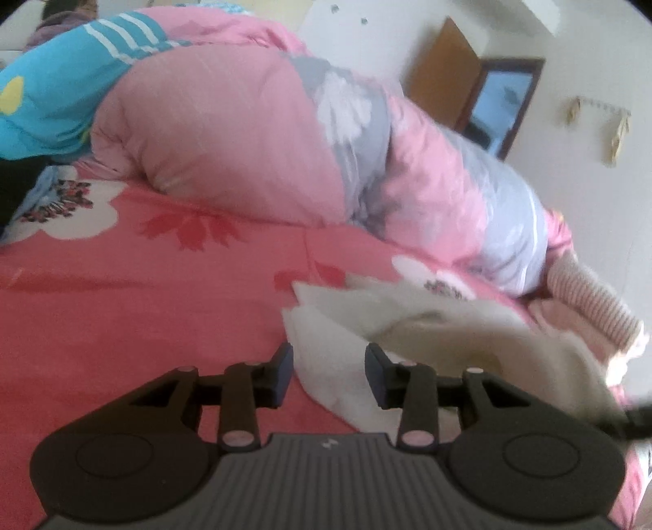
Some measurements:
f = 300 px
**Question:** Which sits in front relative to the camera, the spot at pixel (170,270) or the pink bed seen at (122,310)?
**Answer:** The pink bed seen at (122,310) is in front.

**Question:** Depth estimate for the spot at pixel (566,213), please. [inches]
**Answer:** Close to 51.9 in.

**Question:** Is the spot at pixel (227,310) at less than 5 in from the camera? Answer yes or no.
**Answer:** No

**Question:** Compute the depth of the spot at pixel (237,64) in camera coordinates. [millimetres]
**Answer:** 313 mm.

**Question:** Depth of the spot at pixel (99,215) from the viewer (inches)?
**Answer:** 10.0 in from the camera.

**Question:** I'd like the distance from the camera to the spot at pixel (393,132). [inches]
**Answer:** Around 16.7 in.

